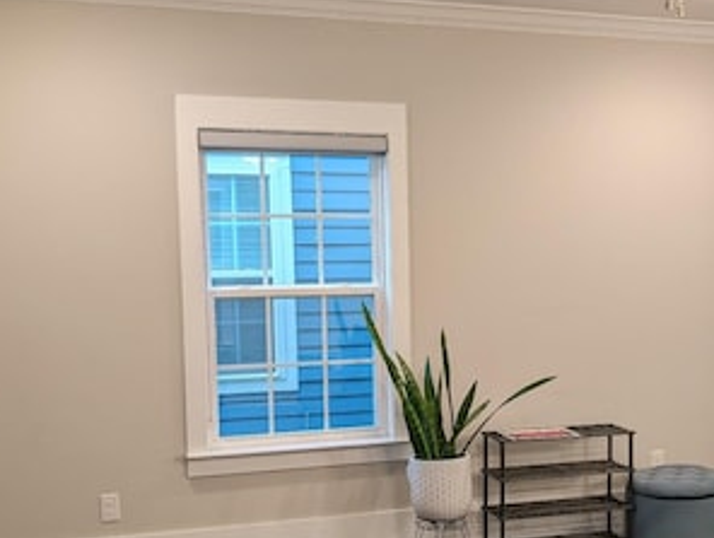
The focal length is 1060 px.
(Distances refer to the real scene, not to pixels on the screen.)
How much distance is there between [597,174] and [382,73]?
3.85 ft

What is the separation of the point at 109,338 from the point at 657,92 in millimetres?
2880

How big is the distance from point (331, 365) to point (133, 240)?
106 cm

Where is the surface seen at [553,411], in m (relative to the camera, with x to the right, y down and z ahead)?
(0.97, 0.70, 5.16)

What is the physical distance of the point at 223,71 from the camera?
4.76 m

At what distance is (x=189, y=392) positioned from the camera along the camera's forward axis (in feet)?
15.5

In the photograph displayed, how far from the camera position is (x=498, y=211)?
5.08 meters

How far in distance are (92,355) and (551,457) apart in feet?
7.21

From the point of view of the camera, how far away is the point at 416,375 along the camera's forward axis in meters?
4.96

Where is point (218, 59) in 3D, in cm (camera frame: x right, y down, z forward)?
(-58, -89, 476)

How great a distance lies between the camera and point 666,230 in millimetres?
5320

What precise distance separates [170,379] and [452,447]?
1.28 meters

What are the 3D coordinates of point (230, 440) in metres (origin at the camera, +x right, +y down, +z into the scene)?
(-0.57, 0.78, 4.86)

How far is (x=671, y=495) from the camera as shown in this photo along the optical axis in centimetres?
481

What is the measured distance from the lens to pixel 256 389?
16.2ft

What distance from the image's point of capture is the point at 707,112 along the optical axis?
211 inches

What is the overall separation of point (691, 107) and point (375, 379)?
212 cm

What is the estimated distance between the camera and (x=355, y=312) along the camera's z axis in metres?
5.01
